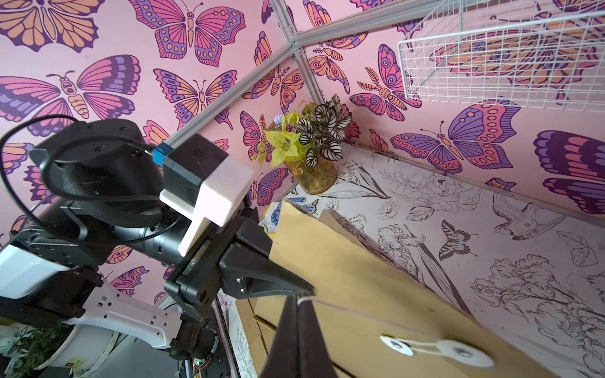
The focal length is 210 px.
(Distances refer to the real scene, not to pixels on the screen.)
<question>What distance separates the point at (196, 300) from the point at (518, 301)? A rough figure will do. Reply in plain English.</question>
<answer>It's about 52 cm.</answer>
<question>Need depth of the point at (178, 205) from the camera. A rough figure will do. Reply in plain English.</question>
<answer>The point at (178, 205) sits about 14 cm away.</answer>
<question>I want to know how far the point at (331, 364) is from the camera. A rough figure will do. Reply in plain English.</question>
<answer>It's roughly 6 cm from the lens.</answer>
